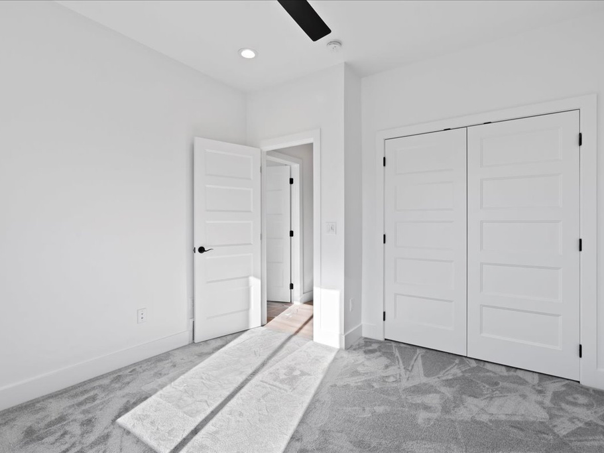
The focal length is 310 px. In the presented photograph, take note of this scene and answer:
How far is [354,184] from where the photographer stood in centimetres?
317

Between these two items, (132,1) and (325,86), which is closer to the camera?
(132,1)

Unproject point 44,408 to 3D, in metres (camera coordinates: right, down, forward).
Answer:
(-1.67, 1.18, 2.10)

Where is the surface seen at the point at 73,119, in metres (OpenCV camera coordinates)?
(-1.71, -0.81, 2.42)

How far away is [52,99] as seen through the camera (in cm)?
232

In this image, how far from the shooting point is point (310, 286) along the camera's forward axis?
192 inches

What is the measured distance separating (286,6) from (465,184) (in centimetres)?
202

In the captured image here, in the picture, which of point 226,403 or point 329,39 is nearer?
point 226,403

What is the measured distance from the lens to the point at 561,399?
2.05m

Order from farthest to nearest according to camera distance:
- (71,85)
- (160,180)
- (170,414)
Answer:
(160,180) > (71,85) > (170,414)

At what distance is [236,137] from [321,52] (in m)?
1.39

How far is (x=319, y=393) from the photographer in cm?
221

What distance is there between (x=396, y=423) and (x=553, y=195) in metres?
2.04

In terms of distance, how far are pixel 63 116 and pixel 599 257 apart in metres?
4.05

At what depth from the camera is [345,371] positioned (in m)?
2.53

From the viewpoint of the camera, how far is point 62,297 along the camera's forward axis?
236cm

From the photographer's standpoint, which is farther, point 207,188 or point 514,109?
point 207,188

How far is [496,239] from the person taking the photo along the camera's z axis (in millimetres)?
2584

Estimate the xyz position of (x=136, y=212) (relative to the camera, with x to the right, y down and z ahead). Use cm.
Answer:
(-144, -12, 278)

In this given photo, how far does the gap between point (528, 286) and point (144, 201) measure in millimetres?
3326

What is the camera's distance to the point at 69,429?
1878 millimetres

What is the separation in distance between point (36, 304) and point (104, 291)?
16.6 inches

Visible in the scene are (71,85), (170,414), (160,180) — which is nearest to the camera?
(170,414)
